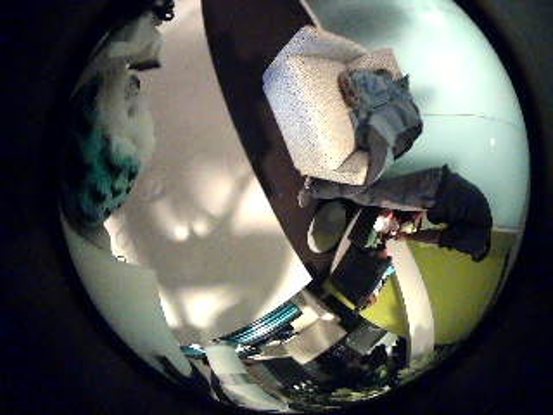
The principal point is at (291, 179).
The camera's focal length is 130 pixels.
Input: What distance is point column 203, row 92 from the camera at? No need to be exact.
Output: Depth: 105 millimetres.
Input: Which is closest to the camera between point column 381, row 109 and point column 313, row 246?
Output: Point column 381, row 109 is in front.
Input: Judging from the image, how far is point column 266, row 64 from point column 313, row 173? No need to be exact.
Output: Looks like 936 millimetres.
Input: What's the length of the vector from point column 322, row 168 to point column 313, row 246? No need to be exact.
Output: I'd say 985 millimetres.
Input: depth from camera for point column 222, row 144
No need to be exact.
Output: 125 millimetres, roughly.
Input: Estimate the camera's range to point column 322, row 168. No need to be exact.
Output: 747 millimetres.
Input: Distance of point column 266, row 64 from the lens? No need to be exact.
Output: Approximately 820 millimetres.
